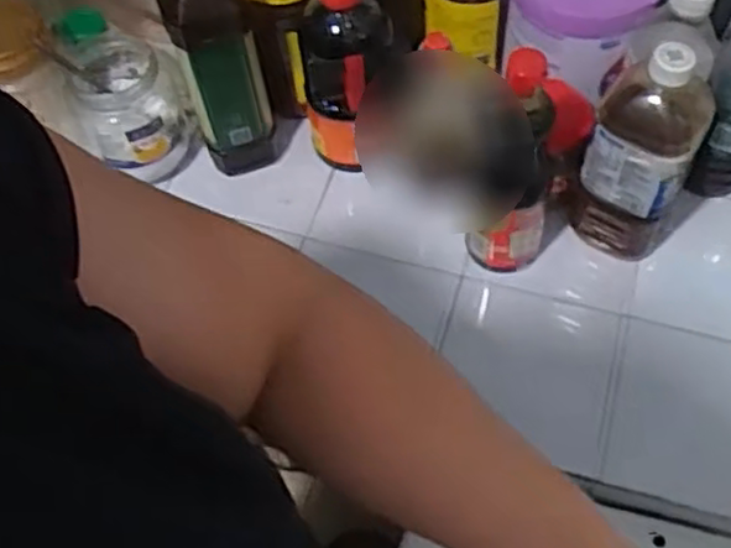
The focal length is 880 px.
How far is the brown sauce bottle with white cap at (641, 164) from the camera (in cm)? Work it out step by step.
Endpoints: (685, 44), (595, 248)
Real span ≈ 18.4 cm
Span in pixels = √((685 − 595)² + (248 − 44)²) = 223 px
Depth = focal length × real span ÷ span in pixels = 880 × 18.4 ÷ 223 = 72.6 cm
